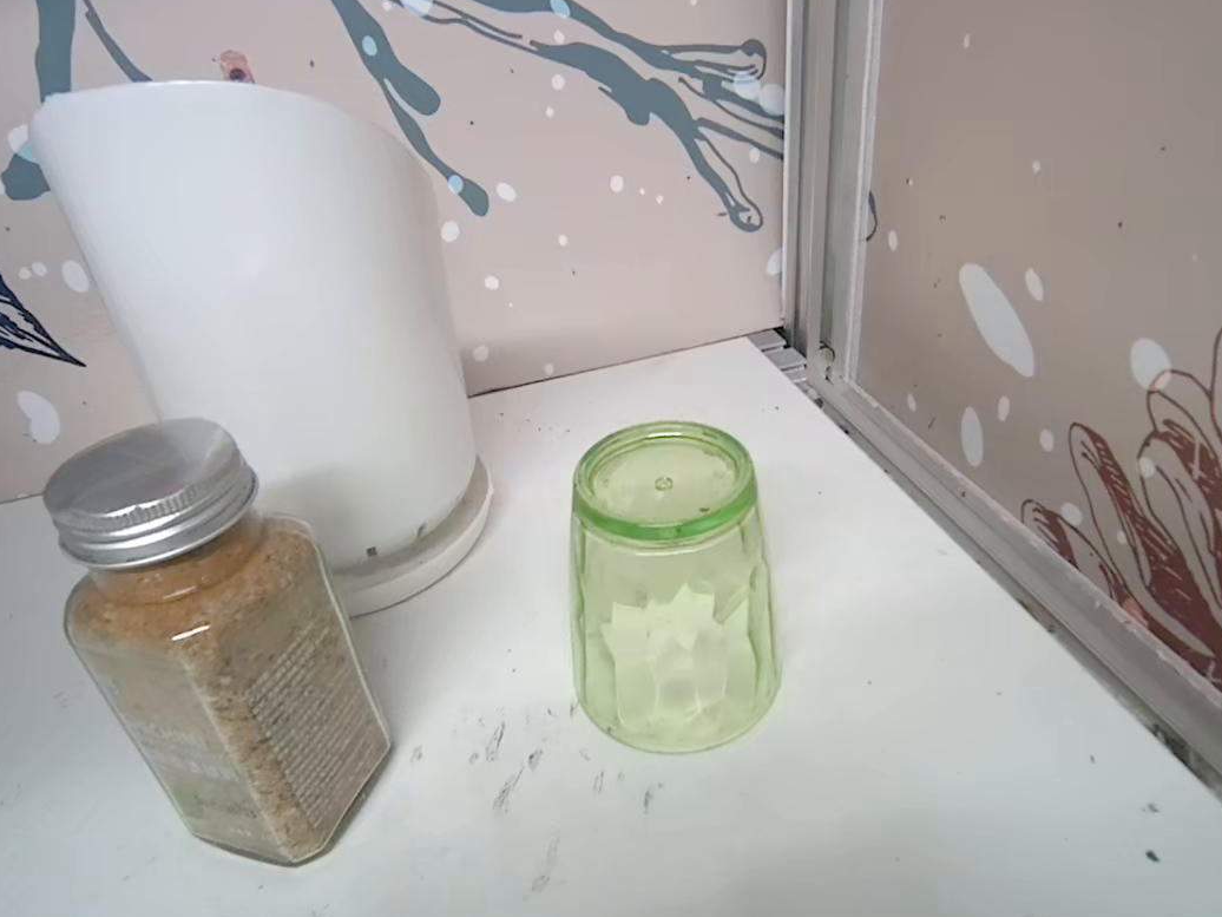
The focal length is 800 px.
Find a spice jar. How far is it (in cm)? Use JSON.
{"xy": [207, 622], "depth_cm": 18.6}
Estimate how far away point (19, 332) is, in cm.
42.6
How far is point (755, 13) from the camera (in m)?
0.469
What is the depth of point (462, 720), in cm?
27.3
